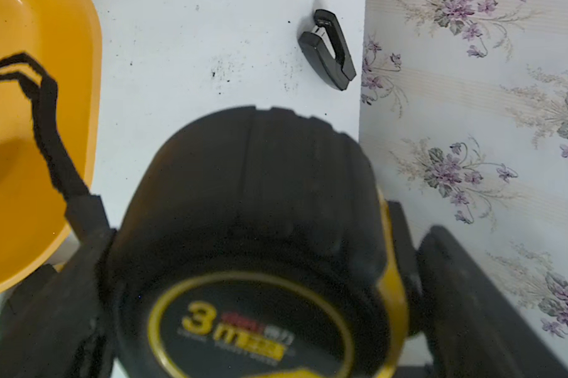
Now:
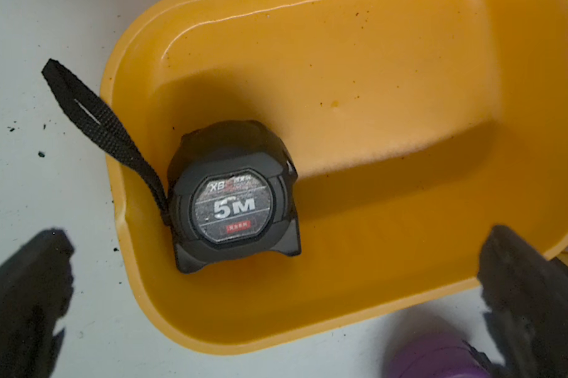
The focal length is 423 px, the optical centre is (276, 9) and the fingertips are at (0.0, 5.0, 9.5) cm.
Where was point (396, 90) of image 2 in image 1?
out of view
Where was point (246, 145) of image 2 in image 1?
out of view
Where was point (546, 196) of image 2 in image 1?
[44, 215]
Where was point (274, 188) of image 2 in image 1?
out of view
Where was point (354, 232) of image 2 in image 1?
out of view
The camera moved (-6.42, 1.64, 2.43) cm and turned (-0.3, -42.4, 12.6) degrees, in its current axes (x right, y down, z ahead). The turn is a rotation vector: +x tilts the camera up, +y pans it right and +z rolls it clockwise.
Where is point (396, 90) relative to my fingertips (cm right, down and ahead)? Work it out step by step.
Same point in image 1: out of view, so can't triangulate
Depth: about 27.4 cm
Right of the camera: about 7.8 cm
Down from the camera: about 4.9 cm
From the fingertips = (right, down, depth) - fingertips = (7.8, 4.9, 27.4) - (0.0, 5.0, 9.5) = (7.8, -0.1, 17.9) cm
Between the fingers? no
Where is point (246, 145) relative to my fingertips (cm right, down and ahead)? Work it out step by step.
Same point in image 1: out of view, so can't triangulate
Depth: about 22.2 cm
Right of the camera: about -1.6 cm
Down from the camera: about 6.7 cm
From the fingertips = (right, down, depth) - fingertips = (-1.6, 6.7, 22.2) - (0.0, 5.0, 9.5) = (-1.6, 1.7, 12.7) cm
Between the fingers? no
